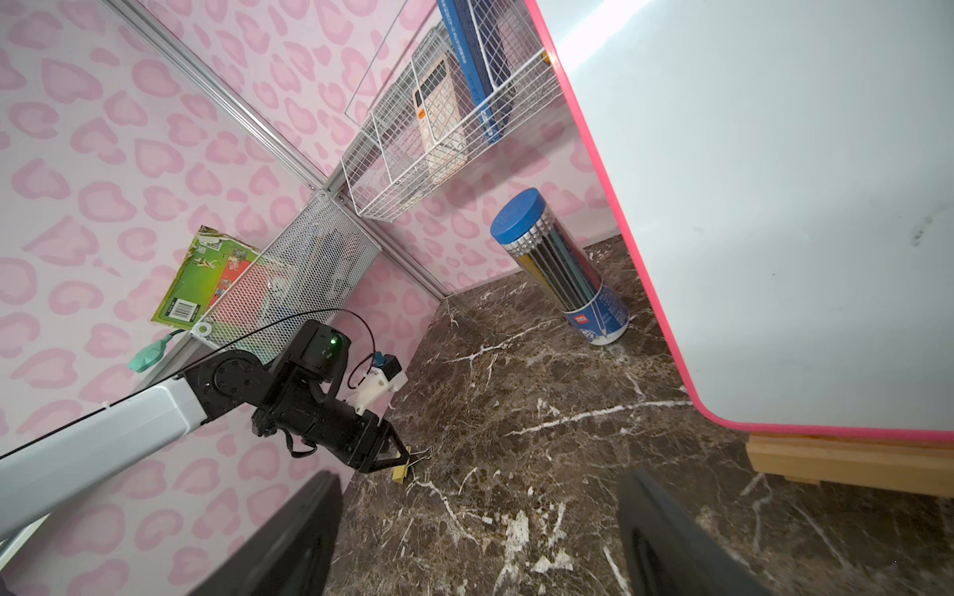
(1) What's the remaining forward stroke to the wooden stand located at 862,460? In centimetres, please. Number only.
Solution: 6.6
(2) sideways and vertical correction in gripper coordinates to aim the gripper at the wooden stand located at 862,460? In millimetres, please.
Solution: right: 213; down: 68
